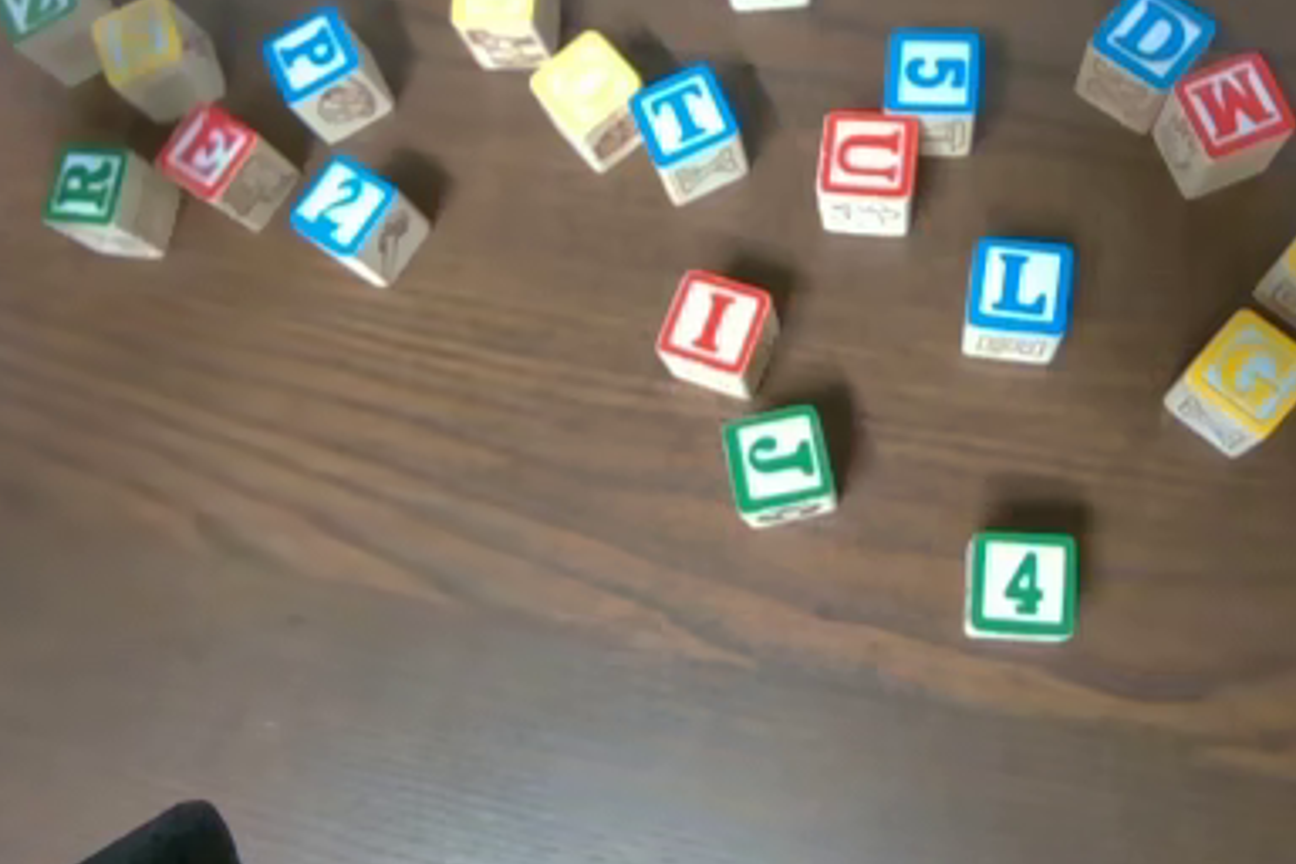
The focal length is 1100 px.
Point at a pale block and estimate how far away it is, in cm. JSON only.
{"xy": [720, 318], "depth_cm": 35.1}
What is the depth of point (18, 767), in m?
0.381
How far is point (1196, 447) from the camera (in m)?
0.355
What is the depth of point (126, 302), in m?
0.413
